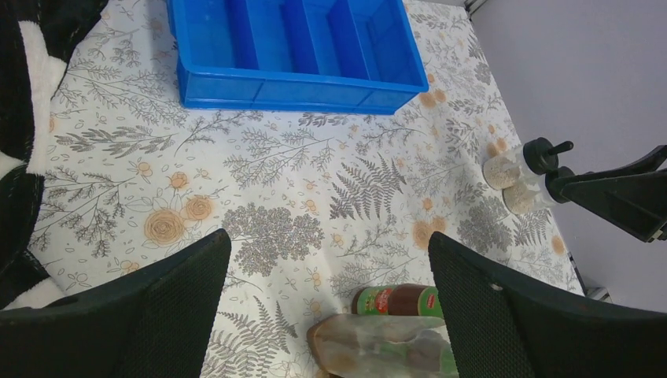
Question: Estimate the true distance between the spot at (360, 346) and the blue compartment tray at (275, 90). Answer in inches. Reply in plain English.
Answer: ~12.1 in

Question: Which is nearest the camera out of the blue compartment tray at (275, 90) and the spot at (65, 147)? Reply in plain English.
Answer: The spot at (65, 147) sits closer.

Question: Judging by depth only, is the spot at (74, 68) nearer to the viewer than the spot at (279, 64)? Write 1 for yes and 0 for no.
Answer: 1

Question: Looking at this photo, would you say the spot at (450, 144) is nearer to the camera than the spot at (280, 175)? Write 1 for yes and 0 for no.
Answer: 0

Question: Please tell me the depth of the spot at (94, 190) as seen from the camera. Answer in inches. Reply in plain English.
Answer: It's about 13.6 in away.

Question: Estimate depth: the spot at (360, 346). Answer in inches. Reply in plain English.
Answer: About 12.1 in from the camera.

